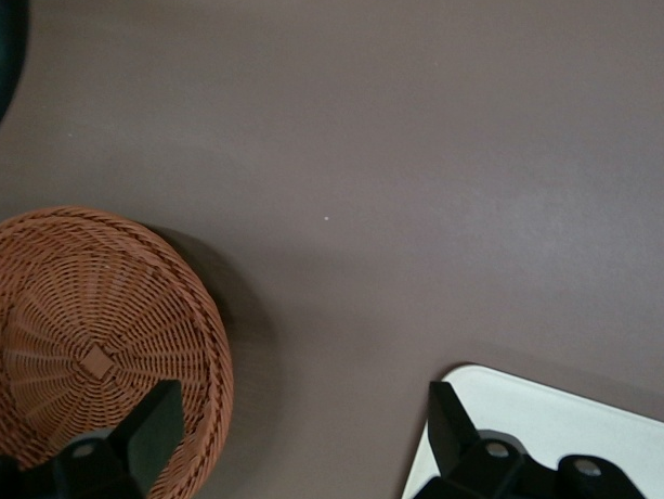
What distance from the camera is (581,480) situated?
0.295 ft

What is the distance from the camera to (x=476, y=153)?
1.189ft

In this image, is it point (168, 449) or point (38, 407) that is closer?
point (168, 449)

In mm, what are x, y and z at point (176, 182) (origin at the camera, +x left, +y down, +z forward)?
(148, -63, 401)

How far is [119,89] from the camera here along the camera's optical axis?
405mm

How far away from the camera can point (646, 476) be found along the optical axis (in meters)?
0.35

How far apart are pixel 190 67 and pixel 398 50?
0.19m

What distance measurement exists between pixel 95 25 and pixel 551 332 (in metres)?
0.51

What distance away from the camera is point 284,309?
0.39 meters

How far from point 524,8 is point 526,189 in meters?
0.15

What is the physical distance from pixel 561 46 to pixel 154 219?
15.54 inches

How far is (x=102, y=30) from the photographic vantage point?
40.5cm

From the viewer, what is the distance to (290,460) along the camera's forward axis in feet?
1.31

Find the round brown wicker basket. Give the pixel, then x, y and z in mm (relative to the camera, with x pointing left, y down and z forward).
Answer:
[93,355], at (228, 101, 403)

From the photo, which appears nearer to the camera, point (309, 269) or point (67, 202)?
point (309, 269)

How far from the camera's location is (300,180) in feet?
1.26

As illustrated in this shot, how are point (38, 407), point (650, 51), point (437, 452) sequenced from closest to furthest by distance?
1. point (437, 452)
2. point (650, 51)
3. point (38, 407)

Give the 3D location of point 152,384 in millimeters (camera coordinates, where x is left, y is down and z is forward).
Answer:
(170, 127, 398)
